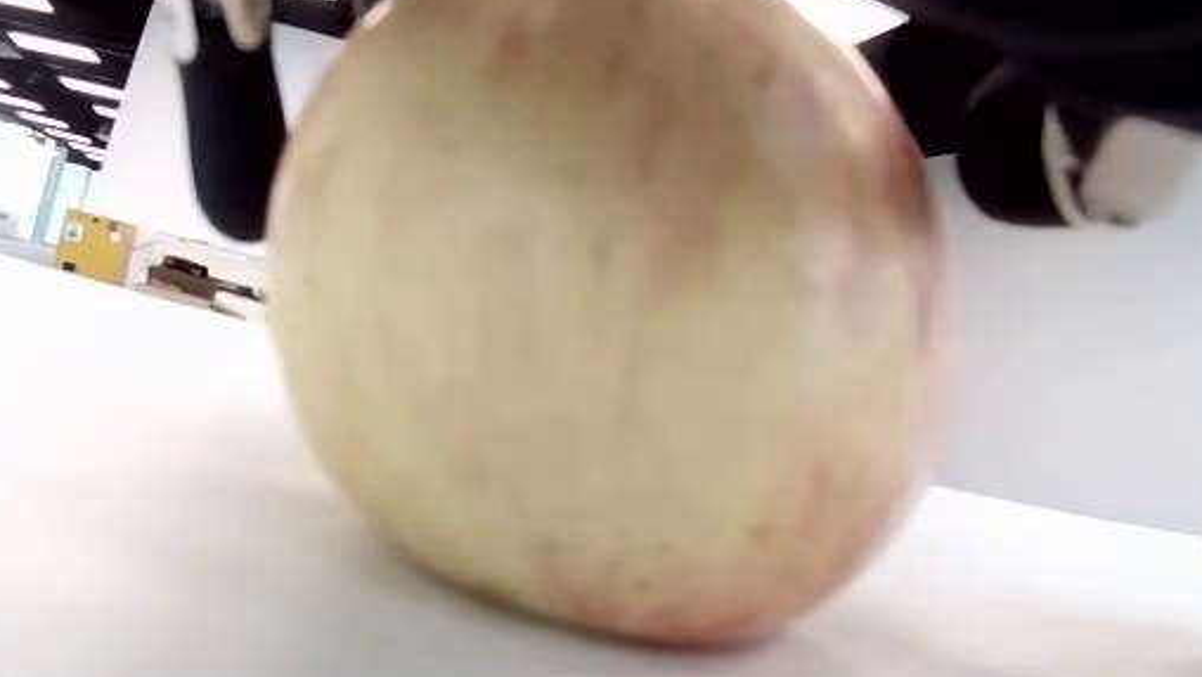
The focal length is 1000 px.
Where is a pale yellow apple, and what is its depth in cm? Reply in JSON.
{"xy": [614, 339], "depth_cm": 7.1}
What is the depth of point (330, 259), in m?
0.08
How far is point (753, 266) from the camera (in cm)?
7.0
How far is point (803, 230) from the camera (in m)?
0.07
